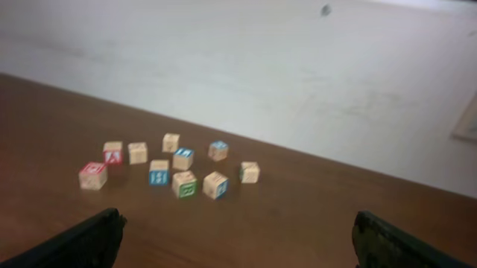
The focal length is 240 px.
> From which side should air be blown at the butterfly cube at pixel (93, 173) to move it toward the photo's middle, right or left? Format: JSON
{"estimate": "left"}
> Should a rope on the red-faced cube at pixel (113, 146) be pulled leftwards to centre it in the frame? Format: JSON
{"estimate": "no"}
